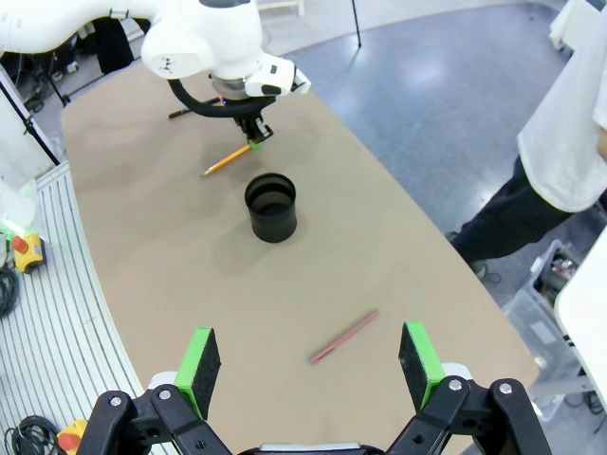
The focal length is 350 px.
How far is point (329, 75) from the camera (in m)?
2.16
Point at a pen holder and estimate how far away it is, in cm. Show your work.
Location: (270, 191)
Opposite edges: (269, 173), (271, 242)
Apparent span = √((271 - 269)² + (242 - 173)²) = 69 px
Actual span ≈ 11.8 cm
Distance = focal length · actual span / apparent span = 350 · 11.8 / 69 = 59.9 cm
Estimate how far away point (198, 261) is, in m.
0.59
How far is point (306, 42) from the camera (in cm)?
231.1
